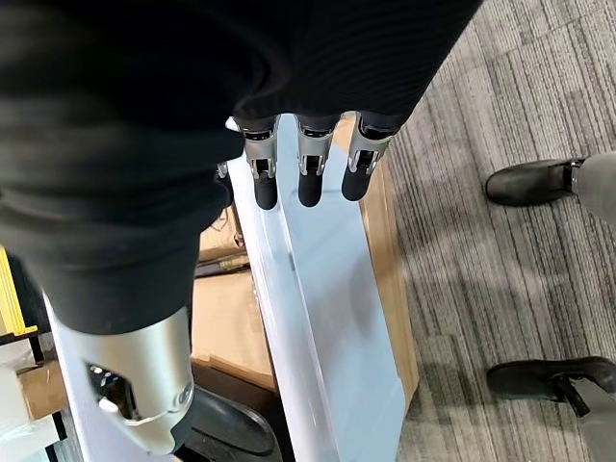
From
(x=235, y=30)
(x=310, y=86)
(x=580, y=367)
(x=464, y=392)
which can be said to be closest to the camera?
(x=235, y=30)

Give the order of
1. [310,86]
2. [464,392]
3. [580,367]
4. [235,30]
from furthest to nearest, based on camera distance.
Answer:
[464,392], [580,367], [310,86], [235,30]

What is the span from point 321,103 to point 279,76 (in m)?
0.018

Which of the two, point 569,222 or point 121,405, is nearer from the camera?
point 121,405

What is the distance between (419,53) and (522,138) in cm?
60.2

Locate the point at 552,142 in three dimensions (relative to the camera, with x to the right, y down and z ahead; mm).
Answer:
(432, -171, 504)

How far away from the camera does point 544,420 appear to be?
0.553 meters

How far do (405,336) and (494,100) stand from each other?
0.453m

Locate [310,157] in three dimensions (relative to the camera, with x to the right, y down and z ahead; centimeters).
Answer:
(0.8, -4.3, 14.8)

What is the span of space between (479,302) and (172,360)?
63.4 centimetres

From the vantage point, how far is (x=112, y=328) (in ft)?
0.203

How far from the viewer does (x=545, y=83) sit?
0.499m

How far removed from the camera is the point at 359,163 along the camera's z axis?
141 millimetres

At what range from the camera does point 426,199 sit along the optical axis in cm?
59.0

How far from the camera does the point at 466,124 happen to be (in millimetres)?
551

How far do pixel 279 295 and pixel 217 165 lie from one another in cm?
11.5

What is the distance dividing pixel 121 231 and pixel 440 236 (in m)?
0.621

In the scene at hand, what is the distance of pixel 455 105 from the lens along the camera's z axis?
1.820 feet

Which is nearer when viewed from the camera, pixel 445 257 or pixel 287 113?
pixel 287 113

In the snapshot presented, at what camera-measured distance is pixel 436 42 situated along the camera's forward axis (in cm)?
6.3

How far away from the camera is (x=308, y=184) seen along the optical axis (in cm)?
16.0

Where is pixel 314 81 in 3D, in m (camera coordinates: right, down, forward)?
(0.005, -0.037, 0.069)

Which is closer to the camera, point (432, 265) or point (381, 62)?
point (381, 62)
